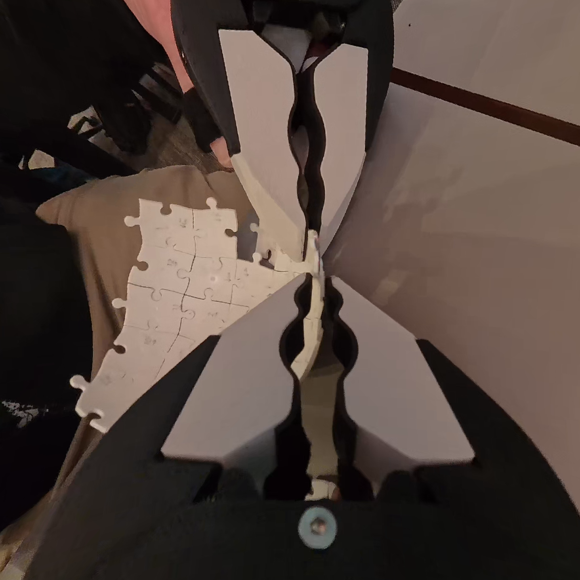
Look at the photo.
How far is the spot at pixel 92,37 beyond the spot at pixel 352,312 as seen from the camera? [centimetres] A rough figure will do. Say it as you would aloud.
Thirteen centimetres
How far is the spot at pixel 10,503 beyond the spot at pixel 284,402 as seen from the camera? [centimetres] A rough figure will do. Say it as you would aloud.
Twenty-two centimetres
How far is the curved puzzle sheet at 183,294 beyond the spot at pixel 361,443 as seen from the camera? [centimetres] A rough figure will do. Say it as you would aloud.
Twelve centimetres
